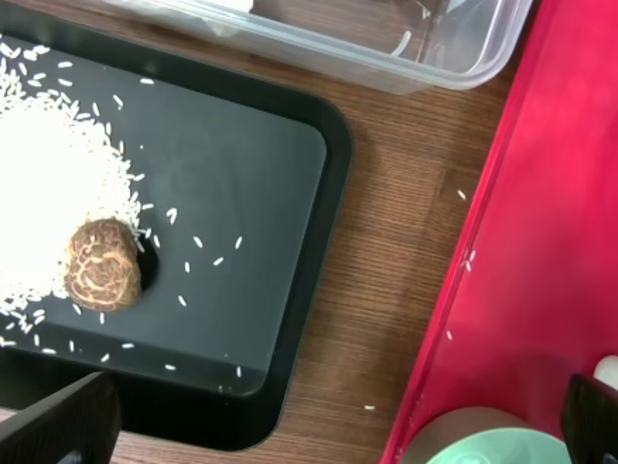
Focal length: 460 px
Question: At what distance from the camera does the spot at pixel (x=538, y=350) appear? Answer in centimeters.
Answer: 27.9 cm.

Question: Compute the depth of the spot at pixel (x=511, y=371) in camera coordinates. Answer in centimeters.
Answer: 28.1 cm.

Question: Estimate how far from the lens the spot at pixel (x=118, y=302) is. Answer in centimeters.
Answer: 24.5 cm.

